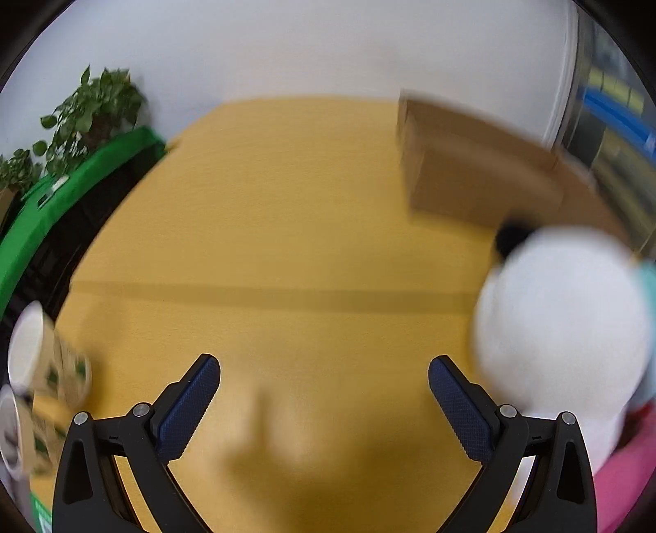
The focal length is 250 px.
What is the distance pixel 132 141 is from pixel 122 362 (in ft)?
3.041

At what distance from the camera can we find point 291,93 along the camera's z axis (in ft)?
2.280

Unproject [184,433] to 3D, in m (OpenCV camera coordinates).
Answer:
(-0.050, 0.054, 0.068)

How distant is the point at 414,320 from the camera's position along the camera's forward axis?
7.78 inches

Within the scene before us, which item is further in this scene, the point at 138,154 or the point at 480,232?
the point at 138,154

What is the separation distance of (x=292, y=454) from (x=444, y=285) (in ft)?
0.627

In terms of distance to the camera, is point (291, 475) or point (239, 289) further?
point (239, 289)

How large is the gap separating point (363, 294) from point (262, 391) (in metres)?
0.112

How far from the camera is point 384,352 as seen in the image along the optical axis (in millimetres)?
181

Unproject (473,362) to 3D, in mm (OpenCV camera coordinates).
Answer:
(122, 66, 173)

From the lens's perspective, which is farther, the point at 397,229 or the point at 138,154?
the point at 138,154

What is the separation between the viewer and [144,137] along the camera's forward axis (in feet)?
2.228

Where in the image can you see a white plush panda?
[562, 328]

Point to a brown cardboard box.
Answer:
(463, 168)

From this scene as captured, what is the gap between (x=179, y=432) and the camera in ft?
0.213

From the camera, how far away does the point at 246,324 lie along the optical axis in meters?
0.193

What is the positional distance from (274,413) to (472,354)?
161mm

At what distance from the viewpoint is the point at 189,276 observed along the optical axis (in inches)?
8.70

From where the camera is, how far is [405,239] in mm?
254
